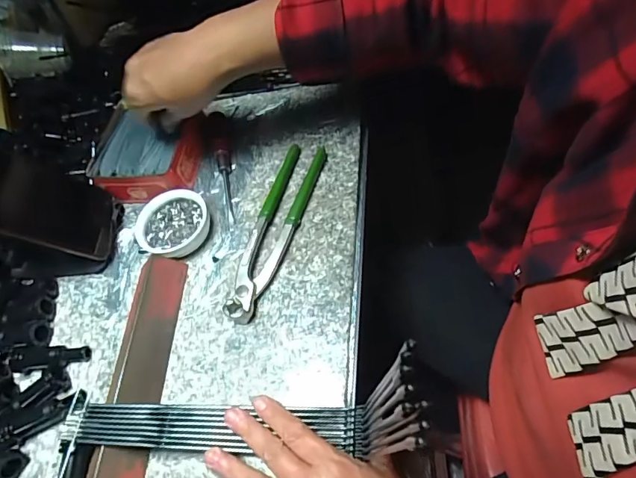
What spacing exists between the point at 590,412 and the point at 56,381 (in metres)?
0.407

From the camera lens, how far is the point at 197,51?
38.7 centimetres

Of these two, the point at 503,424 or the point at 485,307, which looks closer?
the point at 503,424

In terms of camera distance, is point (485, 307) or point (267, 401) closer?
point (267, 401)

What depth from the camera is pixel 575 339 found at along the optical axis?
273 mm

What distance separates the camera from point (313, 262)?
0.416m

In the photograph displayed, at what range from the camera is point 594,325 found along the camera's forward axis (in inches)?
10.23

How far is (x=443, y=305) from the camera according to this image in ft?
2.041

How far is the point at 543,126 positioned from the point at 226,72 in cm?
25.5

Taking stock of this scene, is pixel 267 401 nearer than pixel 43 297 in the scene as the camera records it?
Yes

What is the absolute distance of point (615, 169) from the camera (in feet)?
0.796

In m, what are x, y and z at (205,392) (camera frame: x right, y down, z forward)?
(-0.094, 0.128, 0.372)

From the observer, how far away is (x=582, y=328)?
10.50 inches

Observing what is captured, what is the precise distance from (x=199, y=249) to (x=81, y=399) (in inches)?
6.52

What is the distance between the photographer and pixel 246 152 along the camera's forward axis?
50.5 centimetres

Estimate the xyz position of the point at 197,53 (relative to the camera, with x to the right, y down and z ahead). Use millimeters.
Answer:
(-104, -161, 387)

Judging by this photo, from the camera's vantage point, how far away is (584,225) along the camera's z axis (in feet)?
0.875

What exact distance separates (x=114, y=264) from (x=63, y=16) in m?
0.430

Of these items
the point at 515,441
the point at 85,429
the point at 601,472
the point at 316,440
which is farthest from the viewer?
the point at 515,441

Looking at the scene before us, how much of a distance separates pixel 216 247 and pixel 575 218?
0.312m

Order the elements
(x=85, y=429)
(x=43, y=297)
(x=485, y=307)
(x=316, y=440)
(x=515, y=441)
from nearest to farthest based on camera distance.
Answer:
(x=316, y=440)
(x=85, y=429)
(x=515, y=441)
(x=43, y=297)
(x=485, y=307)

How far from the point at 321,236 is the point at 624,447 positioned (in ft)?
0.903

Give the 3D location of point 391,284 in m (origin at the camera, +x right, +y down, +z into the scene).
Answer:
(0.107, 0.065, 0.647)
